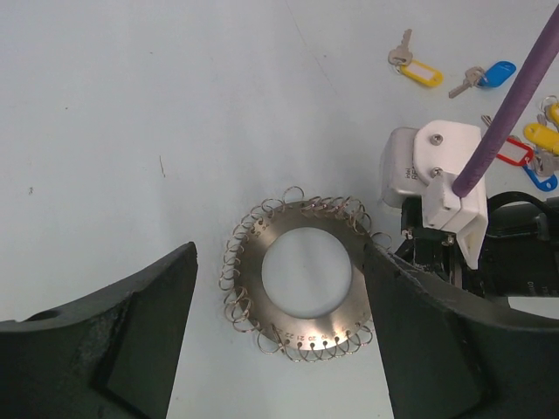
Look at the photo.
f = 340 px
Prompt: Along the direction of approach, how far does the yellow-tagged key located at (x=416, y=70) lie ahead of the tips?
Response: 27.9 centimeters.

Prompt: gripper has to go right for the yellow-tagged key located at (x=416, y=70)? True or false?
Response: True.

